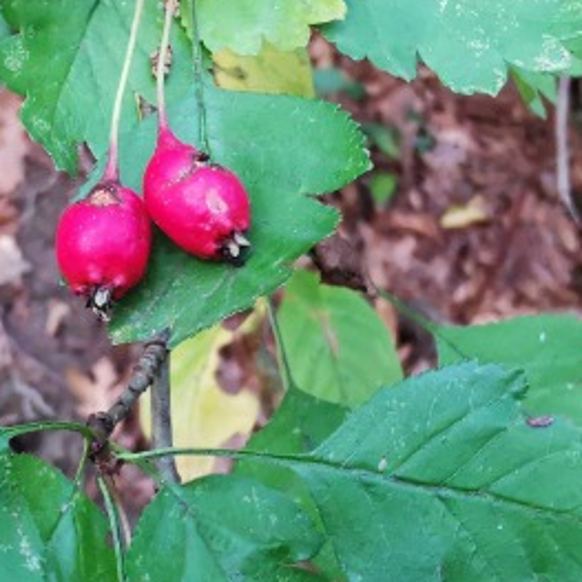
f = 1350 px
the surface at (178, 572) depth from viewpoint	13 centimeters
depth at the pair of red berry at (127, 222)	13 centimeters
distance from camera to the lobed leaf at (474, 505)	13 centimeters
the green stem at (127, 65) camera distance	14 centimeters
